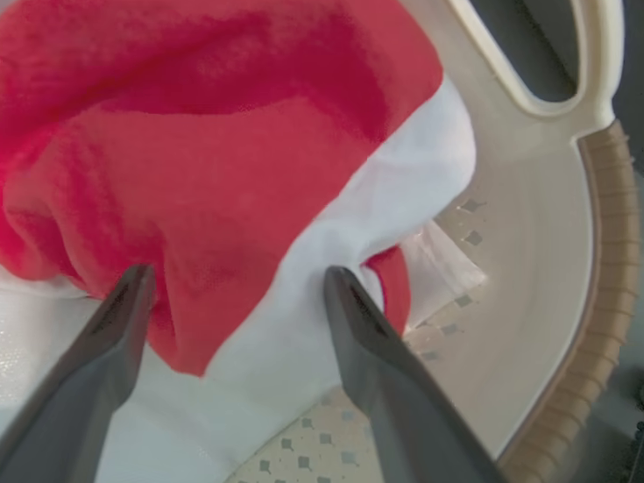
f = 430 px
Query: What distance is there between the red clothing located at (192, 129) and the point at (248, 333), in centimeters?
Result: 5.5 cm.
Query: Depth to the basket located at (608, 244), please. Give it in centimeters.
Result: 14.8 cm.
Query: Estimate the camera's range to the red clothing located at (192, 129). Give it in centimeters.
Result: 10.9 cm.
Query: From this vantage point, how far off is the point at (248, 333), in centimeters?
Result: 10.6 cm.
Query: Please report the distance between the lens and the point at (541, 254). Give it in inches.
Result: 6.4 in.
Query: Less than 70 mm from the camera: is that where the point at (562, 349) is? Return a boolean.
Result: False
